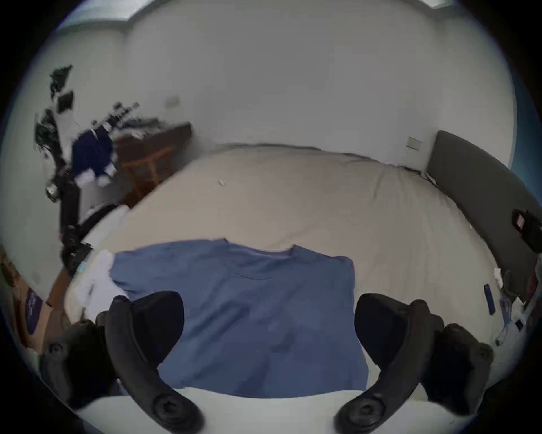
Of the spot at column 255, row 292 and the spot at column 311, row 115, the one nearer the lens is the spot at column 255, row 292.
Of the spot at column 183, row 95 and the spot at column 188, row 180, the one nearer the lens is the spot at column 188, row 180.
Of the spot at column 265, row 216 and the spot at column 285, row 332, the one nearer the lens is the spot at column 285, row 332.
